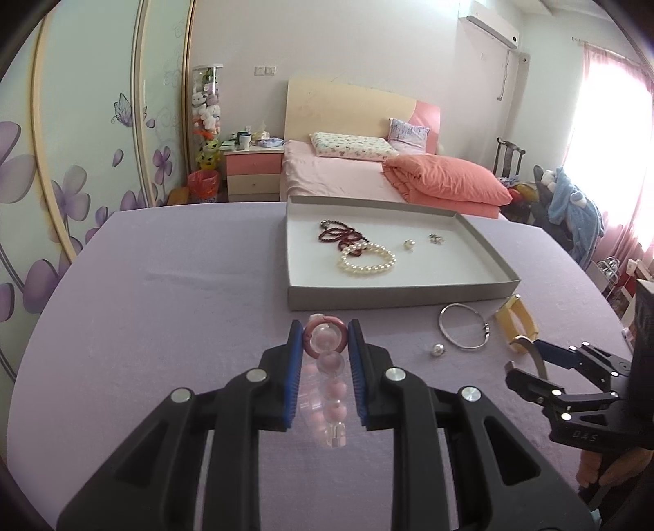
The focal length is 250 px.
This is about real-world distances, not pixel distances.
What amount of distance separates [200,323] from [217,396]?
185 millimetres

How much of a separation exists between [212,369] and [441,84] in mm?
2816

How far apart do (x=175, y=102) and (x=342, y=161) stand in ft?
4.616

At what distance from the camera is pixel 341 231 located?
37.5 cm

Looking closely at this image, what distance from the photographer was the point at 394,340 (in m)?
0.238

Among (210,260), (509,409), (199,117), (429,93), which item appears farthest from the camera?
(429,93)

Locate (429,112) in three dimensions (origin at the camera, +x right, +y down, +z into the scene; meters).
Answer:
(1.010, -1.506, 1.962)

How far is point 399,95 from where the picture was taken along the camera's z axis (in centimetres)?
184.0

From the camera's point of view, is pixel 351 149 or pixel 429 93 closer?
pixel 351 149

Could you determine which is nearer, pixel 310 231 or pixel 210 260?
pixel 210 260

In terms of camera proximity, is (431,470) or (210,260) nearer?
(431,470)

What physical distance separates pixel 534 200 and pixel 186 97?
10.259 ft

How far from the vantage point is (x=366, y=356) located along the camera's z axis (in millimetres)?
84

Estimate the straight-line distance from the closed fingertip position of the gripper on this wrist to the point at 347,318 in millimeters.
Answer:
125

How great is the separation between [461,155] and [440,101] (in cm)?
71.4

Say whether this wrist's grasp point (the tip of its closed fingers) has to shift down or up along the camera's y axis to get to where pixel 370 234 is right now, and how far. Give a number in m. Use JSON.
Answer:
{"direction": "up", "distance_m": 0.085}

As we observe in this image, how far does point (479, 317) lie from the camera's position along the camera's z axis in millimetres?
271

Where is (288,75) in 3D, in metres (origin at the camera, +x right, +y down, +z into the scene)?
(-0.310, -1.596, 1.630)

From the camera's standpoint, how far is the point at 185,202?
4.796ft

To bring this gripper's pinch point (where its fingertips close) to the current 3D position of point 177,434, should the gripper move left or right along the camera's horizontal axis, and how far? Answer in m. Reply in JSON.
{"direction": "left", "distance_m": 0.037}

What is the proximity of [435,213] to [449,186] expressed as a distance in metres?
0.887

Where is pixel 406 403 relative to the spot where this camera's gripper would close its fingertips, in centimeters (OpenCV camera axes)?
(2.2, 0.3, -7.2)

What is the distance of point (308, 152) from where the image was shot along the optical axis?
68.65 inches

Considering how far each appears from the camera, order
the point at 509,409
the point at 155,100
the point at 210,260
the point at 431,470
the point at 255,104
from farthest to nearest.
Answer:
the point at 255,104, the point at 155,100, the point at 210,260, the point at 509,409, the point at 431,470

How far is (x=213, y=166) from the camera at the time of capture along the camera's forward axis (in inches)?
71.43

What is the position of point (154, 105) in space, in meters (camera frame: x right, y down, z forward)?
(-1.087, -1.026, 1.061)

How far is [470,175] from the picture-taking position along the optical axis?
1.182 metres
